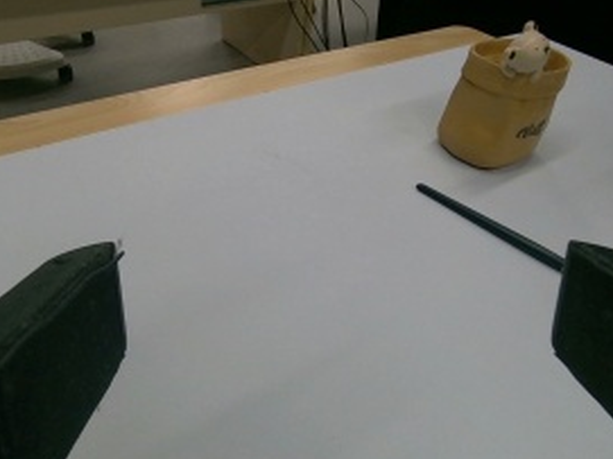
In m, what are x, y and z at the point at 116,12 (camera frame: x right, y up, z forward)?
(-0.525, 0.600, 1.337)

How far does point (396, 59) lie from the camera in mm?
592

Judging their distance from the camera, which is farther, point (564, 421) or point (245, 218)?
point (245, 218)

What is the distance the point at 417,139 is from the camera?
1.354 feet

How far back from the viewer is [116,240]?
293mm

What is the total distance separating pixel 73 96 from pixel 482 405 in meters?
1.775

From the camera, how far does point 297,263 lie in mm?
291

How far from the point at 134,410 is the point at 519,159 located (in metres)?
0.325

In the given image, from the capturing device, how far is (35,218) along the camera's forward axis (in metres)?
0.302

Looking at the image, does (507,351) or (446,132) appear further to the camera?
(446,132)

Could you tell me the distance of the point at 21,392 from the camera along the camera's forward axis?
61 mm

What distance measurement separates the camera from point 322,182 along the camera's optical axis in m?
0.356

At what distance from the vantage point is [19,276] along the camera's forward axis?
265 millimetres

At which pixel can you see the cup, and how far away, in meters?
(501, 102), 0.352 meters

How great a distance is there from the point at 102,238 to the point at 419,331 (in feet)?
0.632

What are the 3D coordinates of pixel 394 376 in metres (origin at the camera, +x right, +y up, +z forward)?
(0.042, -0.071, 0.238)

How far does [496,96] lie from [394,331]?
0.195 m

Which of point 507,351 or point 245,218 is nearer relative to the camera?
point 507,351
